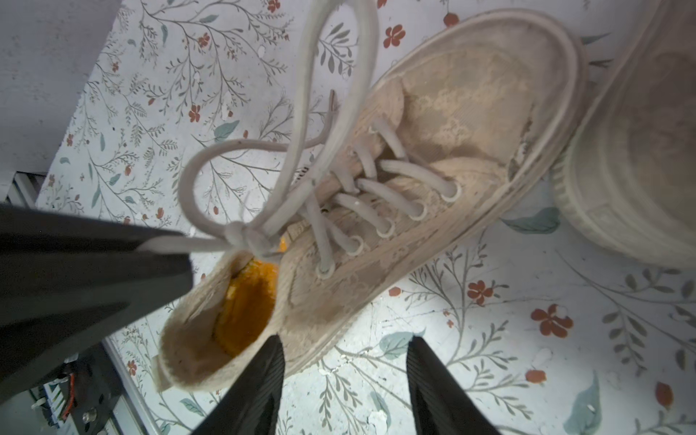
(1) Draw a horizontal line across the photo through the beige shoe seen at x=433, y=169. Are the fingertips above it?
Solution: No.
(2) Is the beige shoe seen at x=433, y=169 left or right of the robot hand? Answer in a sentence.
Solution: That's right.
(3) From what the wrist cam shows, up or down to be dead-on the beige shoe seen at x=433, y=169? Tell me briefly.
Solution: Up in the wrist-cam view.
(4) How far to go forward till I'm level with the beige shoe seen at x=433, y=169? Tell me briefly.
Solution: About 5.1 centimetres, forward only.
